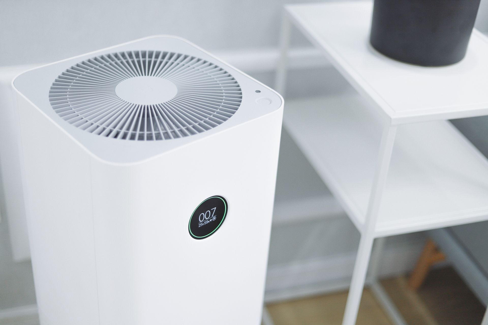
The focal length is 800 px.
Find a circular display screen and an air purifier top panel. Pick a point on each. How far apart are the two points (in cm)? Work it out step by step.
Circular display screen: at (208, 217), depth ≈ 93.2 cm
Air purifier top panel: at (143, 98), depth ≈ 94.1 cm
Gap across the image ≈ 16.0 cm
Depth gap = 94.1 - 93.2 = 0.9 cm
Distance = sqrt(gap across the image^2 + depth gap^2) = sqrt(16.0^2 + 0.9^2) = 16.0 cm
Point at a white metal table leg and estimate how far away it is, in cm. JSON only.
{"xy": [282, 55], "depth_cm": 129.1}
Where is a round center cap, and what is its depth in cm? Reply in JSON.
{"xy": [146, 90], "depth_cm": 95.6}
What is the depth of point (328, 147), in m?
1.255
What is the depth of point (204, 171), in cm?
89.2
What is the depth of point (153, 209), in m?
0.869
